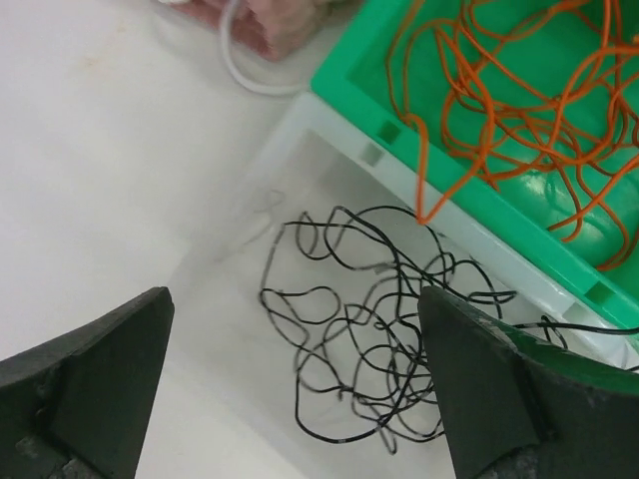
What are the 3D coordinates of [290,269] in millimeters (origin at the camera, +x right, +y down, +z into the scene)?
(-17, 17, 240)

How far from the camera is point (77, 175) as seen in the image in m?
0.27

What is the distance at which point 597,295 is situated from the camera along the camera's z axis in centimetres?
14.7

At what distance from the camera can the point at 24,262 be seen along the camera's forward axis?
0.914 ft

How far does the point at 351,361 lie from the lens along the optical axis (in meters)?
0.24

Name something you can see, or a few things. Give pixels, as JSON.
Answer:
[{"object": "clear bin", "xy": [291, 130]}]

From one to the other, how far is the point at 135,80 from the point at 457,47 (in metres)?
0.18

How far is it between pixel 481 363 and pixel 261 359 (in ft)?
0.57

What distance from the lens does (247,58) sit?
23.7 cm

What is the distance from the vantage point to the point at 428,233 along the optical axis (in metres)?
0.23

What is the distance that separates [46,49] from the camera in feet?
0.86

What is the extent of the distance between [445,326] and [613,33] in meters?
0.16

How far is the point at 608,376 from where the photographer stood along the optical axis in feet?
0.25

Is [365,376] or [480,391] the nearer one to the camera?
[480,391]

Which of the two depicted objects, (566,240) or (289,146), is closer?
(289,146)

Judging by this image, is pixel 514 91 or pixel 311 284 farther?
pixel 311 284

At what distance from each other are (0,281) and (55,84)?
139mm

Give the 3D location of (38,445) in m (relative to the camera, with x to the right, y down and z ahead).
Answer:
(-0.048, 0.035, 0.071)
